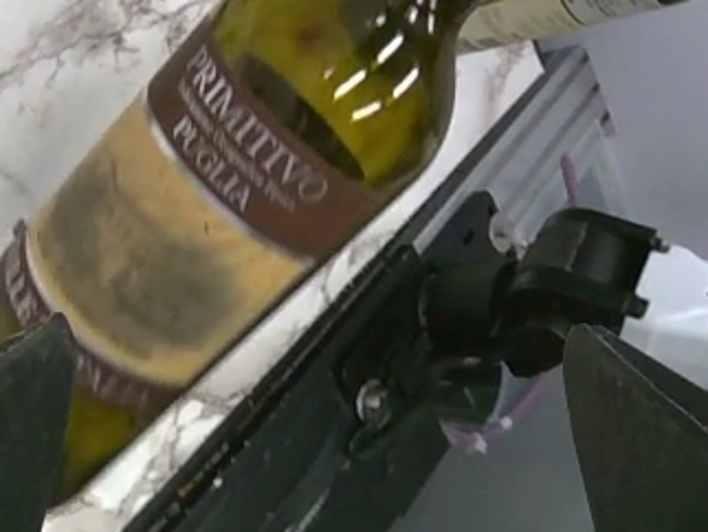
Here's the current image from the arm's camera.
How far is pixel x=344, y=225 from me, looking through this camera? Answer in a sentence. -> Seen from the camera, pixel x=344, y=225 lies at a depth of 230 mm.
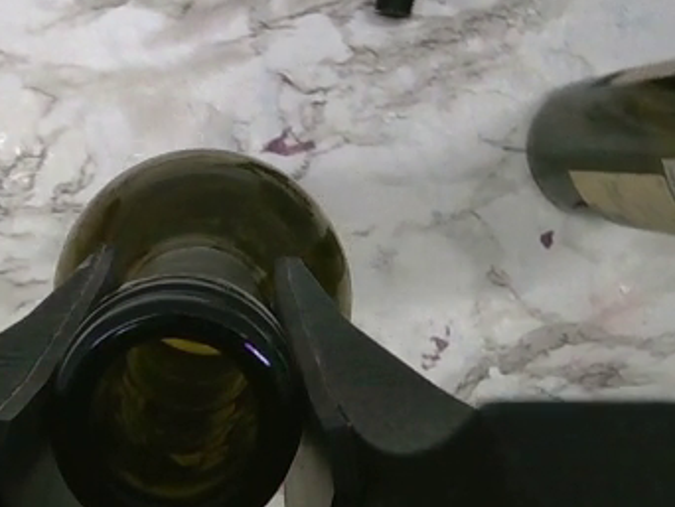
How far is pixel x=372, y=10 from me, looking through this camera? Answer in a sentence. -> Seen from the camera, pixel x=372, y=10 lies at a depth of 401 mm.
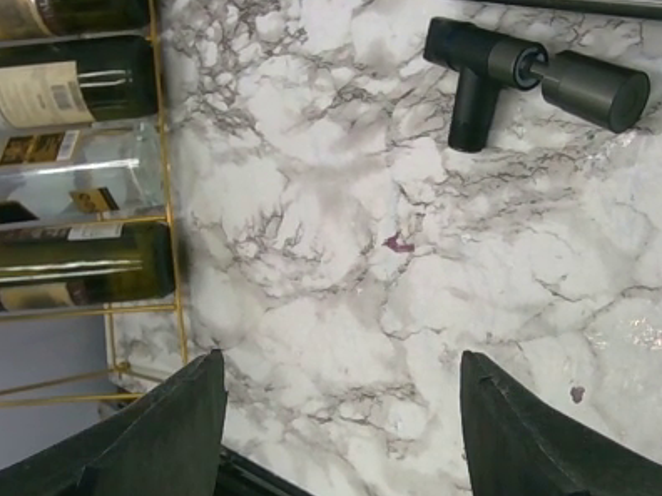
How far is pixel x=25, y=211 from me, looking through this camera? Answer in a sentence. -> Seen from the camera, pixel x=25, y=211 lies at a depth of 621 mm.
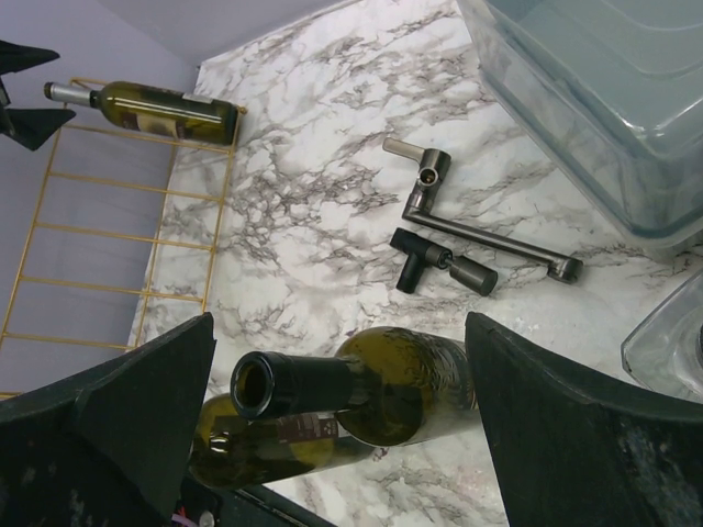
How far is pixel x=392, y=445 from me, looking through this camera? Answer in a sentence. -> Seen from the camera, pixel x=392, y=445 lies at a depth of 251 mm.
